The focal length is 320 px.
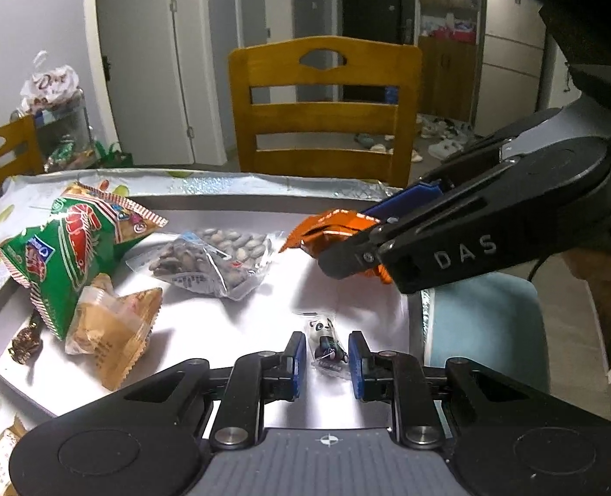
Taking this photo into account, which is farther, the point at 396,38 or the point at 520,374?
the point at 396,38

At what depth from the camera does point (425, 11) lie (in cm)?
258.9

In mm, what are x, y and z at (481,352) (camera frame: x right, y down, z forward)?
(102, 61, 163)

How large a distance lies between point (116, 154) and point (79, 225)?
1469mm

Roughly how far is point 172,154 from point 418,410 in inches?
110.59

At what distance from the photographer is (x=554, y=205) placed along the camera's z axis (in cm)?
6.8

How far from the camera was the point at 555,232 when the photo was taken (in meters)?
0.07

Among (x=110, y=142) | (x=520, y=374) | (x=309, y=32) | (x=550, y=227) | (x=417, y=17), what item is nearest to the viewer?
(x=550, y=227)

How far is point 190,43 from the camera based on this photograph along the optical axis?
189.6 cm

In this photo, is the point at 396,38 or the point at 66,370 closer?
the point at 66,370

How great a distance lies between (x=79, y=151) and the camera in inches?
45.20

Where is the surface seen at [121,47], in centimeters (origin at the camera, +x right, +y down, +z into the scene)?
(-151.0, -161.3, 194.2)

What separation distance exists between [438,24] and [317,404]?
3.70 meters

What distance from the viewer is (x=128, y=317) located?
0.15 meters

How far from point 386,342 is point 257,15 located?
3389 mm

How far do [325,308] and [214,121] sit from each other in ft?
7.89

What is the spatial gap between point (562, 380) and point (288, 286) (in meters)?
1.18

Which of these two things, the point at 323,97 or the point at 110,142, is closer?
the point at 110,142

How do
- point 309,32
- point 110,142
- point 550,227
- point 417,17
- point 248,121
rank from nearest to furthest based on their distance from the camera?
point 550,227
point 248,121
point 110,142
point 417,17
point 309,32

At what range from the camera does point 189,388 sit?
79 millimetres

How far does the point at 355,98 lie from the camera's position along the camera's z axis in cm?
341.4

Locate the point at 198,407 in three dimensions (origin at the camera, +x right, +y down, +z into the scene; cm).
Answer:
(-3.0, 4.3, 7.8)

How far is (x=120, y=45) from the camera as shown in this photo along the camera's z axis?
76.01 inches
